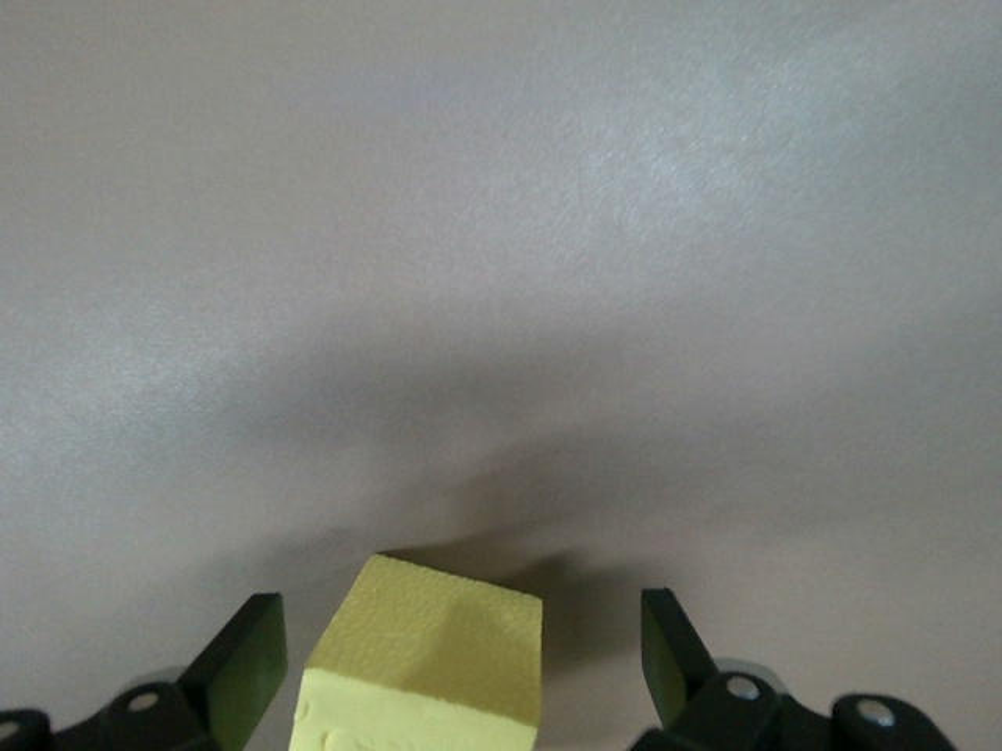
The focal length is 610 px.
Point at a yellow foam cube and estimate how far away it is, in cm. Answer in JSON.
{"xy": [426, 657], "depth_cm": 16.6}
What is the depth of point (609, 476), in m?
0.19
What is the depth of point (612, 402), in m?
0.19
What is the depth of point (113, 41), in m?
0.18
